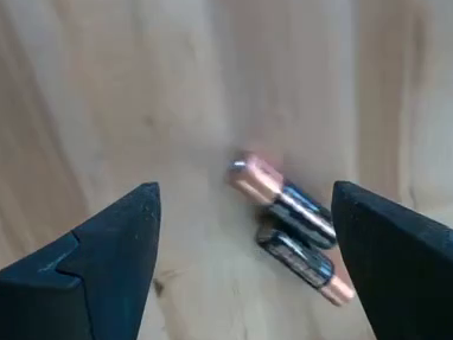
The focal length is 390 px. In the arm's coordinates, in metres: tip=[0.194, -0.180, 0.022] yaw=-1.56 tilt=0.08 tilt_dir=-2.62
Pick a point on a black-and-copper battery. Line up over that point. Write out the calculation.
Black-and-copper battery: pixel (256, 178)
Where the gripper would land: (240, 144)
Offset right in the picture: about 0.006 m
Offset up in the picture: about -0.013 m
Picture right, in the arm's axes = (cos(yaw), sin(yaw)) = (cos(-1.56), sin(-1.56)) = (0.011, -1.000)
Picture up, in the arm's axes = (-sin(yaw), cos(yaw)) = (1.000, 0.011)
Move = offset right * picture right + offset up * picture up = 0.006 * (0.011, -1.000) + (-0.013) * (1.000, 0.011) = (-0.013, -0.006) m
Goal = tip + move = (0.194, -0.180) + (-0.013, -0.006) = (0.181, -0.186) m
Length of the move = sqrt((-0.013)^2 + (-0.006)^2) = 0.014 m
Lined up before moving (within 0.02 m)? 0.014 < 0.02, so yes
